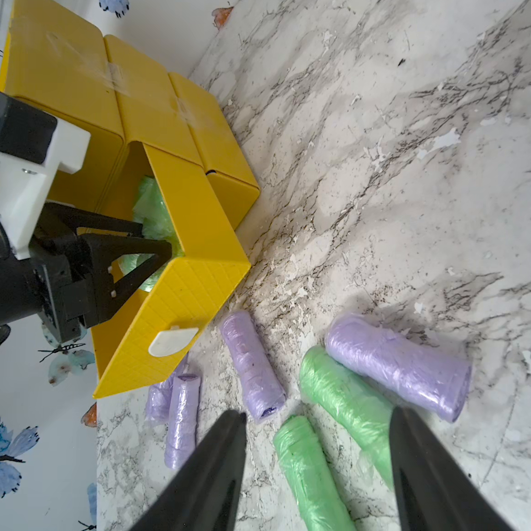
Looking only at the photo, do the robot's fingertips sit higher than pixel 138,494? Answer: Yes
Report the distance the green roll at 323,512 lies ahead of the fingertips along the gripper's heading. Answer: About 6.8 cm
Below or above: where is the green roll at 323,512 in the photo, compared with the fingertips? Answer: Below
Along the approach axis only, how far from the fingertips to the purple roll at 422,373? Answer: About 8.3 cm
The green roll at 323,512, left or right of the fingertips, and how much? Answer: Right: 1.0 cm
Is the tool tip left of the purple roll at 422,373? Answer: Yes
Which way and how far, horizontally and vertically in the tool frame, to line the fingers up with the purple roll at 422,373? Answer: Right: 7.1 cm and down: 6.4 cm
